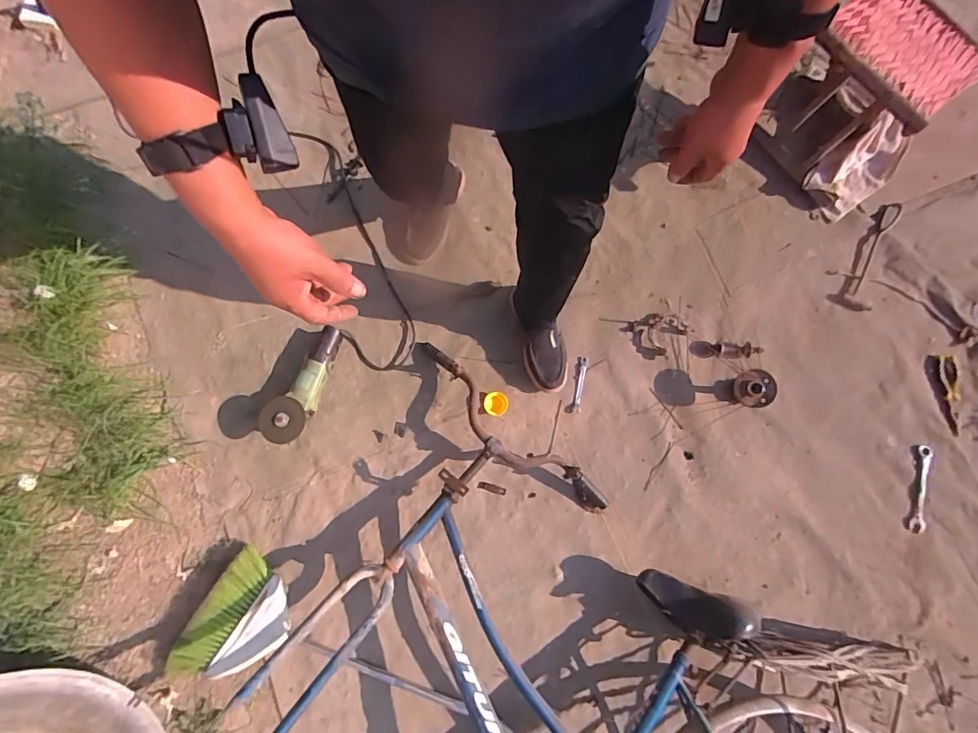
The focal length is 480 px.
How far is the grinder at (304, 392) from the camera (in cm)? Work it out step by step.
Edge pixels: (342, 334), (263, 437)
Physical size across the line of sight: about 29.6 cm
Size in pixels = sqrt((342 - 263)^2 + (437 - 334)^2) = 130 px
Depth = focal length * physical size / size in pixels = 480 * 29.6 / 130 = 109.3 cm
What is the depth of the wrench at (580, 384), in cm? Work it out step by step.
Edge pixels: (583, 356), (575, 412)
Physical size across the line of sight: about 13.5 cm
Size in pixels = sqrt((583 - 575)^2 + (412 - 356)^2) = 57 px
Depth = focal length * physical size / size in pixels = 480 * 13.5 / 57 = 113.7 cm
